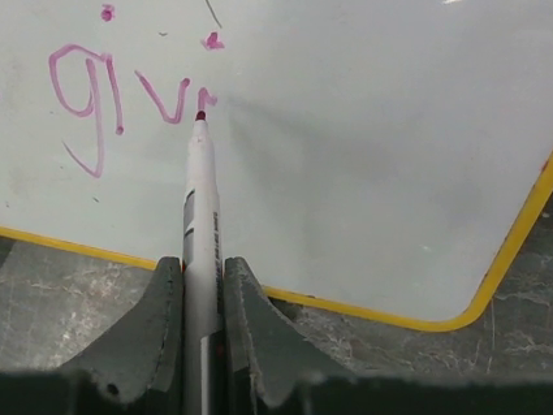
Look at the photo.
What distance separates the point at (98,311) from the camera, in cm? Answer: 27.8 cm.
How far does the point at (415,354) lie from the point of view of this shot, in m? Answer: 0.275 m.
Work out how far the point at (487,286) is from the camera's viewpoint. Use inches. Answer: 9.2 in.
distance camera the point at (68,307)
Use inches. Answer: 10.9 in.
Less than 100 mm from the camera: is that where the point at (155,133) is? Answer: No.
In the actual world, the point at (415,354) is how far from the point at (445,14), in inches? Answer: 6.4 in.
